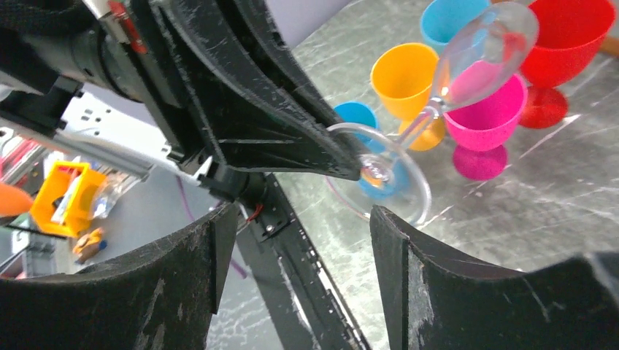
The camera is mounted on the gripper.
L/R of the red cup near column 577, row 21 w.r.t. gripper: right
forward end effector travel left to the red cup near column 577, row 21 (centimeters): 28
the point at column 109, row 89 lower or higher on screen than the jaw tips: higher
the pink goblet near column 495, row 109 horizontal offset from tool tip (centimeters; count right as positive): 23
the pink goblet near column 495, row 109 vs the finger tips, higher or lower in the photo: higher
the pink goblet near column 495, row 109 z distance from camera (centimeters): 39
